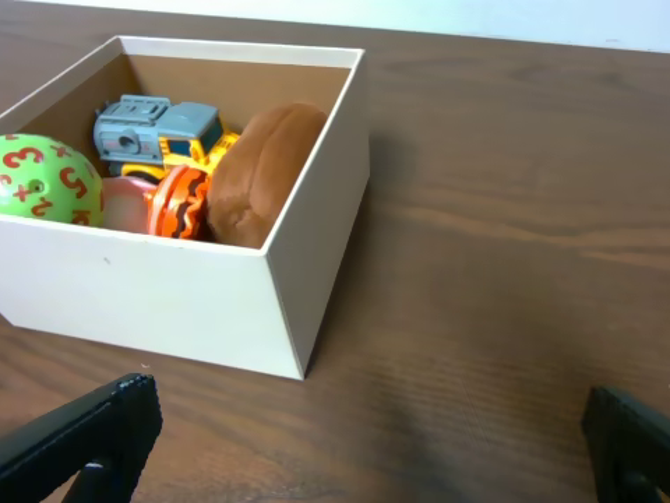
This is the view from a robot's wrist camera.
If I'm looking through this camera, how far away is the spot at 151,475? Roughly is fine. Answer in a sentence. Relative to the camera, the spot at 151,475 sits at a depth of 22 cm.
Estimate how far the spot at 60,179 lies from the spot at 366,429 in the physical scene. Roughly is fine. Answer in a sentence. The Euclidean distance from the spot at 366,429 to the spot at 60,179 measures 20 cm.
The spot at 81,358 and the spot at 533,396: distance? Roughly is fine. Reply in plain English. Straight-line distance, the spot at 81,358 to the spot at 533,396: 26 cm.
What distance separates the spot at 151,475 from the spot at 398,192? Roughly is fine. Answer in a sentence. From the spot at 151,475 to the spot at 398,192 it is 24 cm.
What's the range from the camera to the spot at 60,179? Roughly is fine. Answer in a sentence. Relative to the camera, the spot at 60,179 sits at a depth of 24 cm.
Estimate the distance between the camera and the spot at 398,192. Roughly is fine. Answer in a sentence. Seen from the camera, the spot at 398,192 lies at a depth of 35 cm.
